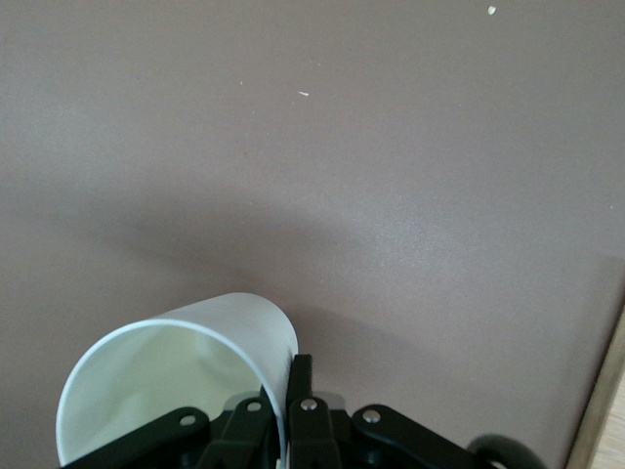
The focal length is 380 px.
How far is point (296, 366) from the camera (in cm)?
14.7
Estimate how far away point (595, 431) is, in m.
0.21
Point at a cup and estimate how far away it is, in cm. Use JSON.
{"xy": [211, 351], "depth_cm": 19.7}
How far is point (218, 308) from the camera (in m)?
0.15
